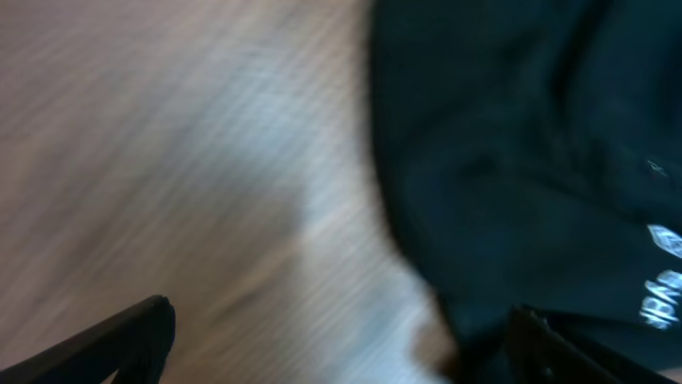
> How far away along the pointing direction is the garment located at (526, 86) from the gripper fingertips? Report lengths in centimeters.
15.3
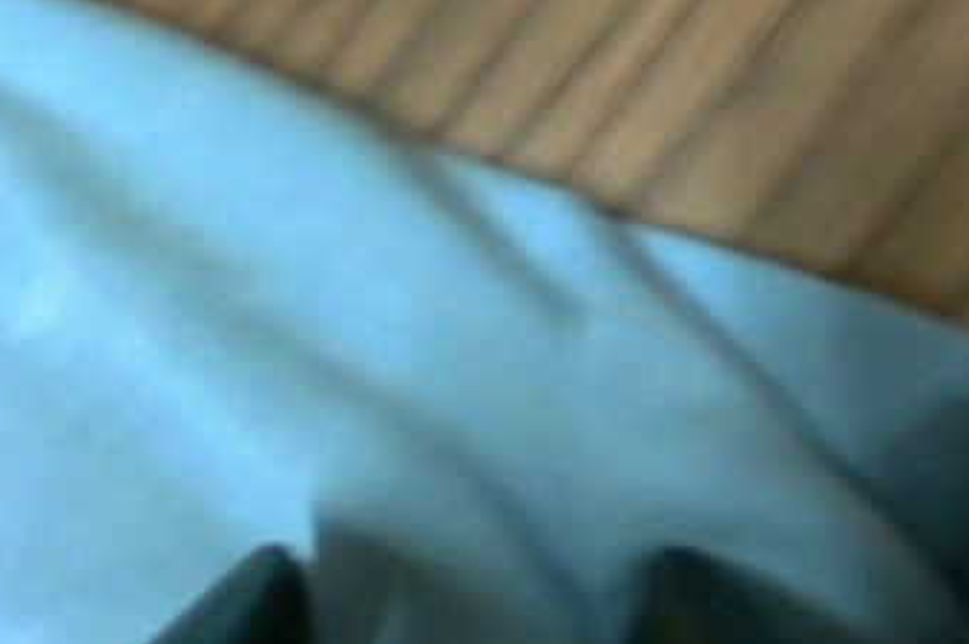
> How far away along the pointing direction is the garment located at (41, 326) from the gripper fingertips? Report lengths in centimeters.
2.2
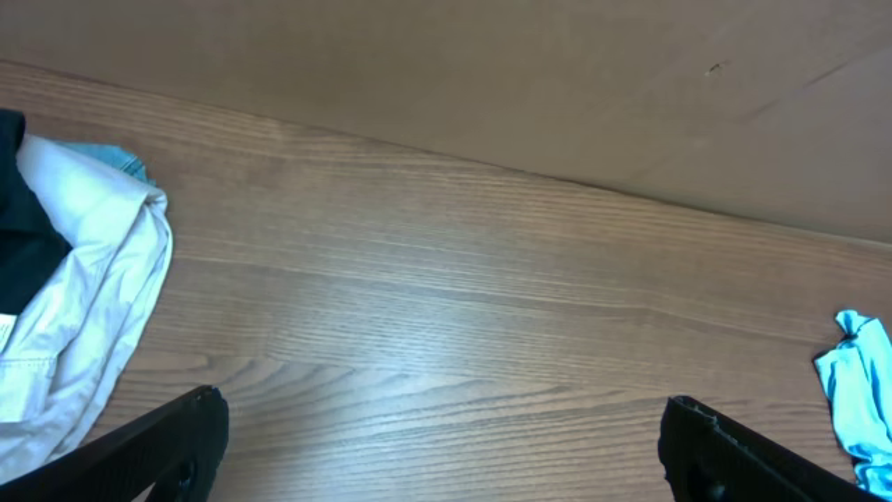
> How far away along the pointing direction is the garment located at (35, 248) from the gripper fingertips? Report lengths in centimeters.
20.8
